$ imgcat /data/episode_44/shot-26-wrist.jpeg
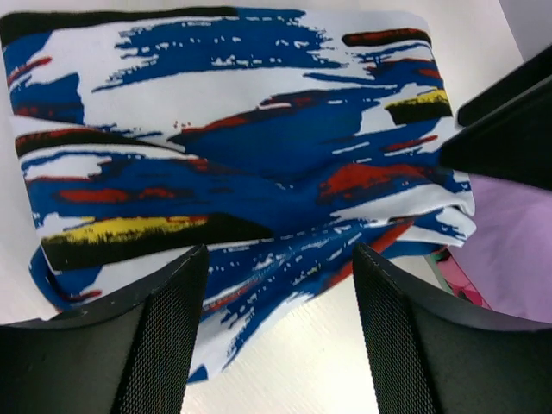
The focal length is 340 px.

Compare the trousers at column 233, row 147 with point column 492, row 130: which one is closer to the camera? point column 492, row 130
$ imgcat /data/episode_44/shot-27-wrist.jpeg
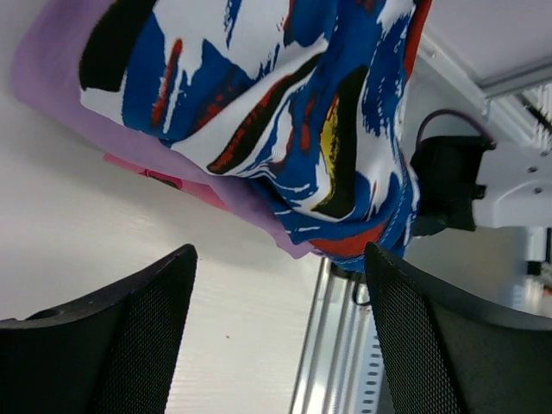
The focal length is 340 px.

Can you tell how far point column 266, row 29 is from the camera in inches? about 7.3 inches
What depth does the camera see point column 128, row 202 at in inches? about 11.0 inches
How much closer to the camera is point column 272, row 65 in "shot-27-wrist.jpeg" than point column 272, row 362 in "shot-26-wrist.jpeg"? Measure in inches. 5.0 inches
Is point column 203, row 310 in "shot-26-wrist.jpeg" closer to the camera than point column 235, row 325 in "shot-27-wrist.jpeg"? yes
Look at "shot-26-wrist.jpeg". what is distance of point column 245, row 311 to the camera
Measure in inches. about 8.6 inches
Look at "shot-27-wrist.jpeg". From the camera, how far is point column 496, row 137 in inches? about 24.8 inches
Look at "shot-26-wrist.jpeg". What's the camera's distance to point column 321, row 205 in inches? about 9.5 inches
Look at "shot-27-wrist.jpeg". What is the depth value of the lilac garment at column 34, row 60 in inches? about 8.3 inches
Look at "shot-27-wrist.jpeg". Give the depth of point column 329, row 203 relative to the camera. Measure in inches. about 7.3 inches
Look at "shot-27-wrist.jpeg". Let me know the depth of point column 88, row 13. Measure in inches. about 8.3 inches
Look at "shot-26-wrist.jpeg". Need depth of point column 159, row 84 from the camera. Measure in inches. about 8.4 inches
